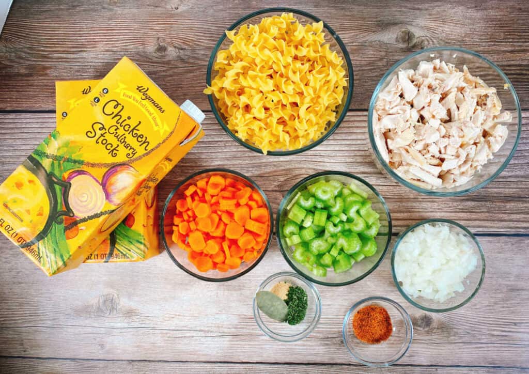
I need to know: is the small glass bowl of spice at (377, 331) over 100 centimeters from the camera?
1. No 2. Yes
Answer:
1.
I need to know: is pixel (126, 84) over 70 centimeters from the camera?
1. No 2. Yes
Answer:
1.
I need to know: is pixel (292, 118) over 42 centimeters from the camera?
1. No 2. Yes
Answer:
2.
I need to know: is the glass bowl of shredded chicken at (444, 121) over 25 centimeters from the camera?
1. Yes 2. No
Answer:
1.
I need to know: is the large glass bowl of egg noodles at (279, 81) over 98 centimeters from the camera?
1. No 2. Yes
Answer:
1.
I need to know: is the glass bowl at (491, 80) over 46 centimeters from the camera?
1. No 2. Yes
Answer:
2.
